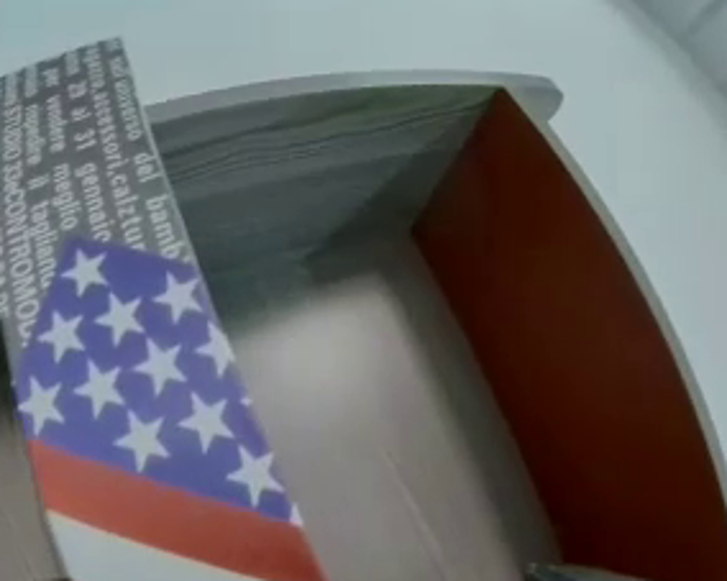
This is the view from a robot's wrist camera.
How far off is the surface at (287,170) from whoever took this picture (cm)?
18.0cm

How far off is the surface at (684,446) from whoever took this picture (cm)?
14.5cm

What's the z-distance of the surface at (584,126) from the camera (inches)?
20.5in

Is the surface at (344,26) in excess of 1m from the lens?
No

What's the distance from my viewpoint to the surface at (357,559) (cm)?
18.6cm

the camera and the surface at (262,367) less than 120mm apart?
No

